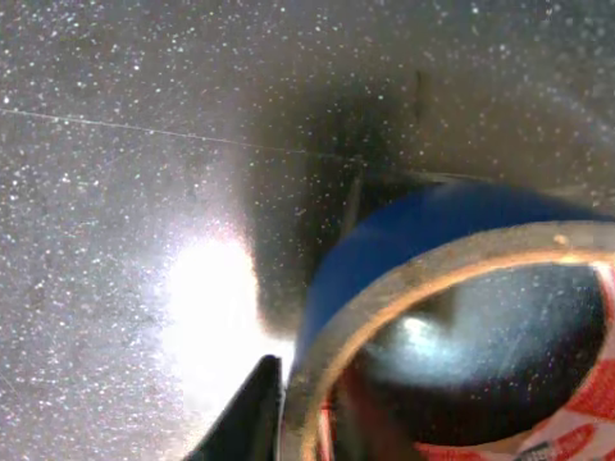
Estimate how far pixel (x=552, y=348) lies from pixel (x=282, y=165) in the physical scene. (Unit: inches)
It comes to 3.6 inches.

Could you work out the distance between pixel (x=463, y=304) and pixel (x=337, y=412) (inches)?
About 2.3 inches, straight-line.

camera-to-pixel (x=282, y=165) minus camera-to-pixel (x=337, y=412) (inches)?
The gap is 1.6 inches.

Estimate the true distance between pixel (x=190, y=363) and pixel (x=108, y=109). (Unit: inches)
Straight line: 3.2 inches.

